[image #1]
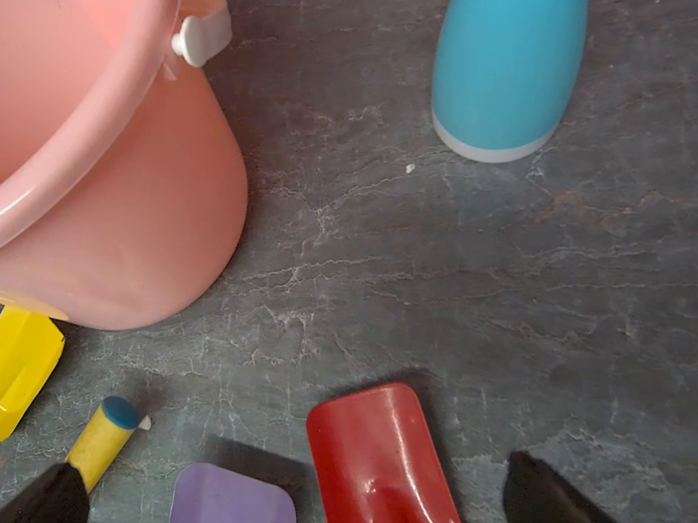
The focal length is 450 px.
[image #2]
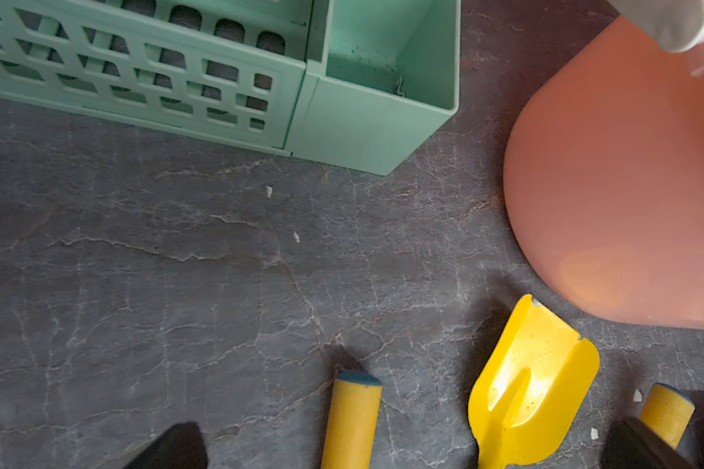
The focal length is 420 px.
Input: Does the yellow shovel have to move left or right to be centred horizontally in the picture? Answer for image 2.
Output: left
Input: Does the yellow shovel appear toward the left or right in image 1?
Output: left
